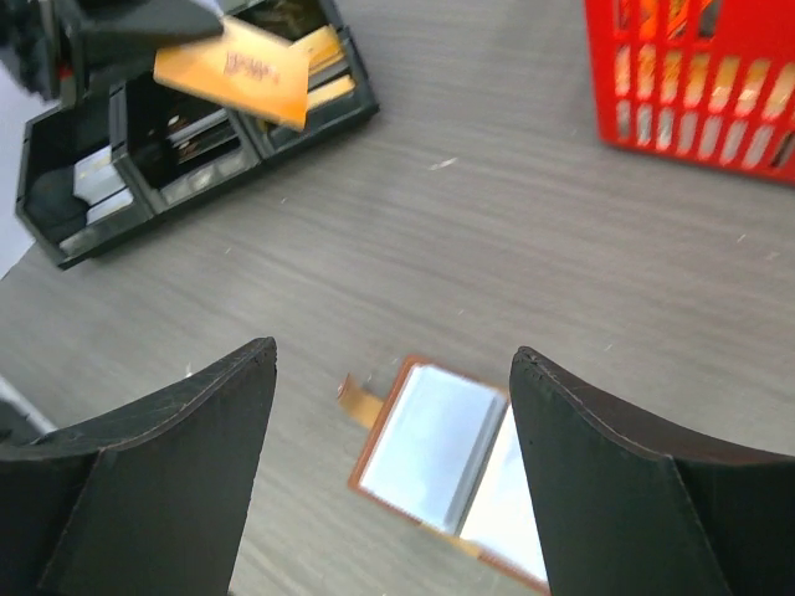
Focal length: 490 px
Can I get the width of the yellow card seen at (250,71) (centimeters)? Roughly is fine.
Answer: ~7 centimeters.
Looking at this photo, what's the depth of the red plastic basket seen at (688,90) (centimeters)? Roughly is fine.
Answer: ~30 centimeters.
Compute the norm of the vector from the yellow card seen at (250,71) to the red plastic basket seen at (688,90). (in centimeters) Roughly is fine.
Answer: ~27 centimeters.
